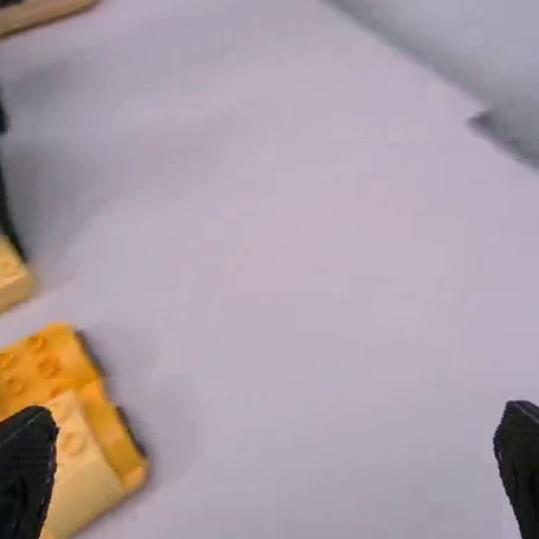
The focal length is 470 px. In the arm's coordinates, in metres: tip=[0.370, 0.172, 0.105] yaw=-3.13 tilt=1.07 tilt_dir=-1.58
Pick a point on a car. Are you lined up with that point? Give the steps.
Car: at (44, 385)
Spot straight below the gripper: (266, 515)
Offset right in the image ≈ -0.104 m
Offset up in the image ≈ 0.050 m
Image right, in the arm's axes = (cos(yaw), sin(yaw)) = (cos(-3.13), sin(-3.13)) = (-1.000, -0.012)
Image up, in the arm's axes = (-sin(yaw), cos(yaw)) = (0.012, -1.000)
Move = offset right × image right + offset up × image up = -0.104 × (-1.000, -0.012) + 0.050 × (0.012, -1.000) = (0.105, -0.049) m
New position = tip + move = (0.370, 0.172) + (0.105, -0.049) = (0.475, 0.123) m
Distance to move = √(0.105² + (-0.049)²) = 0.116 m
Lined up (within 0.02 m)? 0.116 ≥ 0.02, so no
